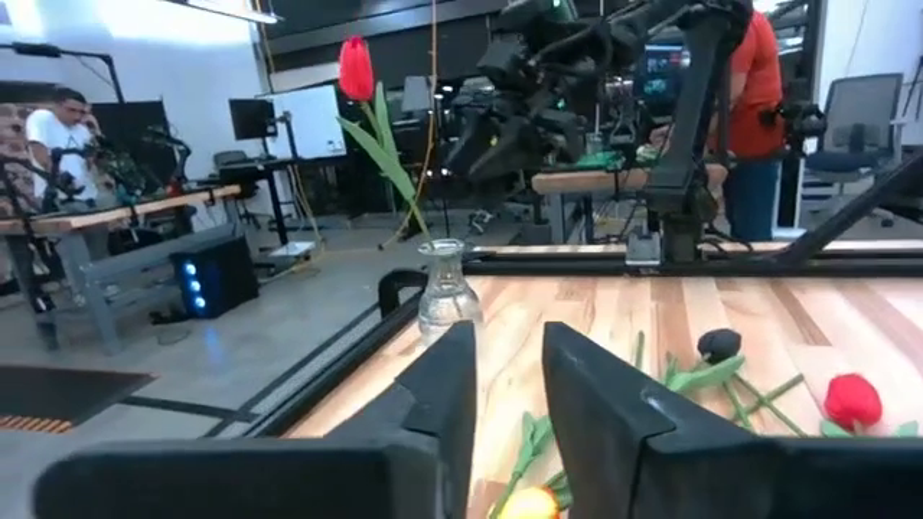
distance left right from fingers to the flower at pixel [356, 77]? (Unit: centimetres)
10.4 centimetres left, approximately.
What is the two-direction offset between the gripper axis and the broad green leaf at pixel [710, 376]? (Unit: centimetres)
The gripper should go 20.5 centimetres right and 17.9 centimetres down.
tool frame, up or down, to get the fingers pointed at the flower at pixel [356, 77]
For pointing at the flower at pixel [356, 77], the required vertical shift in the gripper frame is up.
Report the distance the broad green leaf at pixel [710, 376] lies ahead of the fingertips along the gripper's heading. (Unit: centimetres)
The broad green leaf at pixel [710, 376]: 25.6 centimetres.
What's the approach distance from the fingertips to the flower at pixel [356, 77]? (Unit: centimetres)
Roughly 32.9 centimetres ahead of the tips.
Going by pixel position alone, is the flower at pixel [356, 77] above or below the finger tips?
The flower at pixel [356, 77] appears above the finger tips in the image.
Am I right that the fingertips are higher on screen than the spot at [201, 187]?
No.
